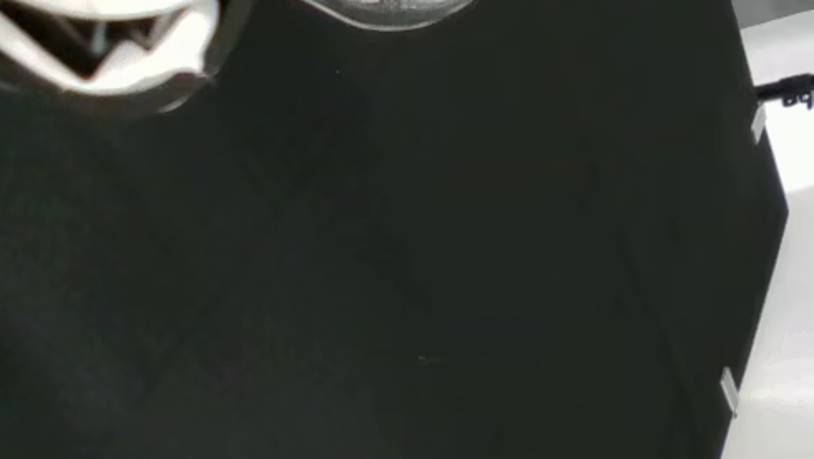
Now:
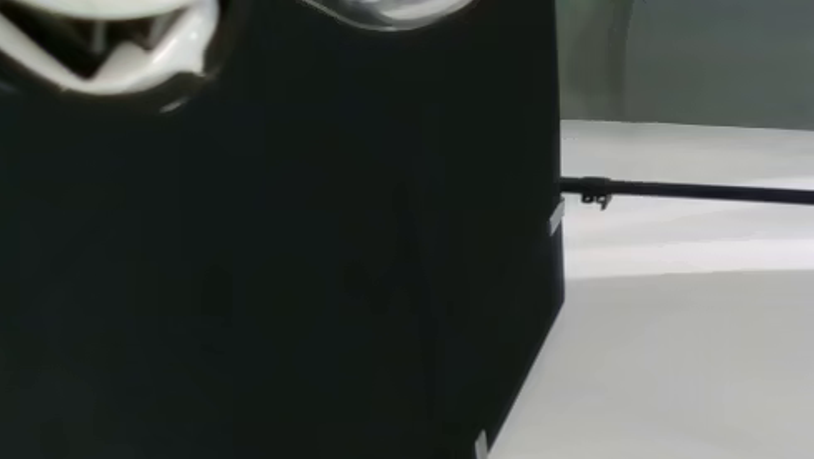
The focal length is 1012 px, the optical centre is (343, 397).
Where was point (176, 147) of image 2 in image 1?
[322, 132]
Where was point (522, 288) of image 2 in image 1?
[735, 207]
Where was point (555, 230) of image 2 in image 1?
[760, 138]
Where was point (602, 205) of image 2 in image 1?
[807, 104]
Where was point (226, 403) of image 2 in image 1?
[432, 383]
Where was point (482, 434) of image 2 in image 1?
[726, 372]
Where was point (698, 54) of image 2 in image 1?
out of view
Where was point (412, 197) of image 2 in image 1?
[586, 133]
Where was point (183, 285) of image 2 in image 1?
[360, 270]
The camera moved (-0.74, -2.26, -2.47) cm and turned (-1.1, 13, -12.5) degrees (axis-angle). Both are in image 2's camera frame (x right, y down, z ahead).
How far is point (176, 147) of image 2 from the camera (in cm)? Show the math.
Same point in image 1: (322, 132)
Lens distortion: small
With the camera's turn undone = (322, 132) rotated by (1.1, -13, 12.5) degrees = (151, 81)
Disparity in y = 81 - 147 = -66 px
Pixels from centre = 81 - 397 = -316 px
Depth = (focal length * move down - pixels from centre * move ahead) / disparity = (1012 * (-2.26) - (-316) * (-2.47)) / (-66) = (-2287.12 - 780.52) / (-66) = -3067.64 / (-66) = 46.5 cm
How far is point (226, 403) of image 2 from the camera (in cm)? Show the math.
Same point in image 1: (432, 383)
Lens distortion: small
With the camera's turn undone = (432, 383) rotated by (1.1, -13, 12.5) degrees = (206, 358)
Disparity in y = 358 - 403 = -45 px
Pixels from centre = 358 - 397 = -39 px
Depth = (focal length * move down - pixels from centre * move ahead) / disparity = (1012 * (-2.26) - (-39) * (-2.47)) / (-45) = (-2287.12 - 96.33) / (-45) = -2383.45 / (-45) = 53.0 cm
